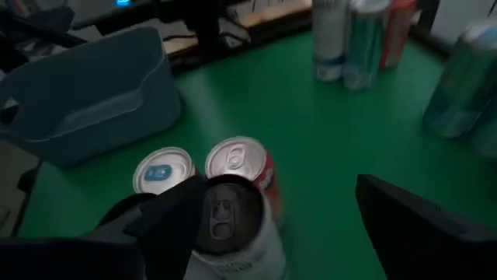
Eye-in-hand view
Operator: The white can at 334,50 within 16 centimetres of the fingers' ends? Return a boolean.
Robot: False
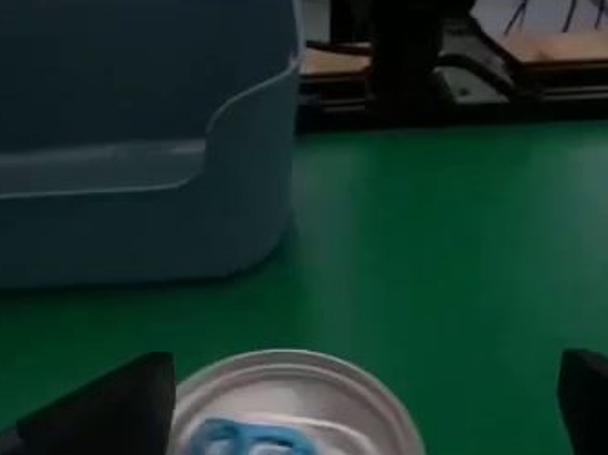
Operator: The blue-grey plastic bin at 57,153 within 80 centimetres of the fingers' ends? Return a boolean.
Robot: True
